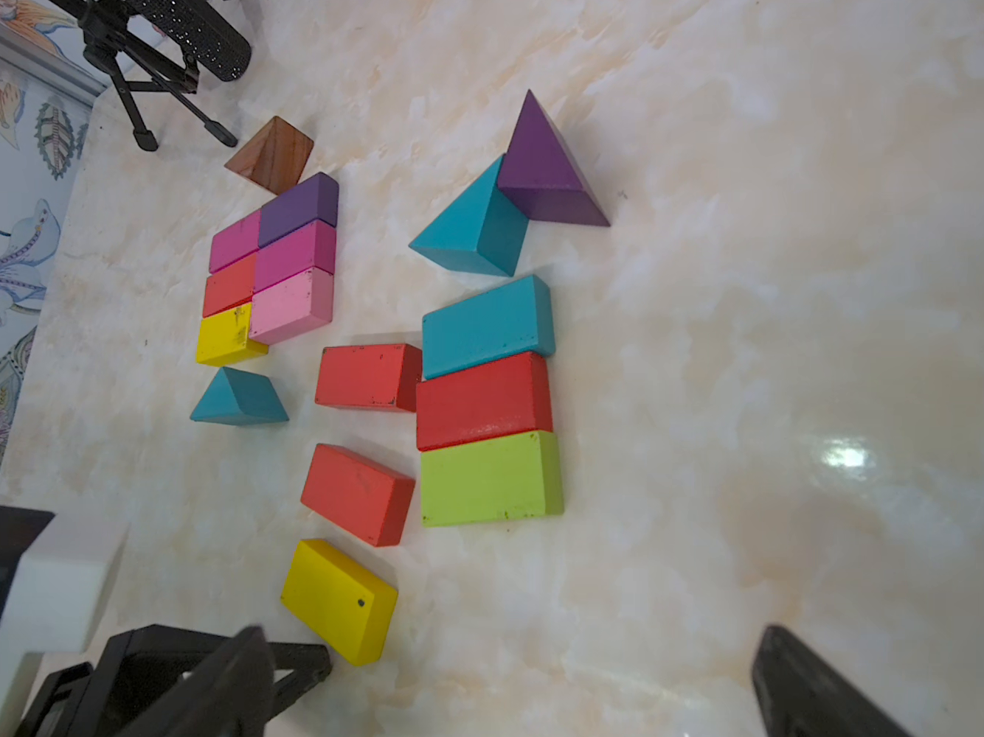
Would a 7 centimetres advance of the TCP along its approach vector fall short of the teal brick at (495,326)?
(a) No
(b) Yes
=> b
How far apart are the jaw tips and the purple triangle at (539,175)?
(a) 16.1 centimetres
(b) 7.7 centimetres
=> a
how far to strafe and how far to raise or lower to aim at the teal brick at (495,326)
=> 0.8 centimetres to the left and 1.3 centimetres up
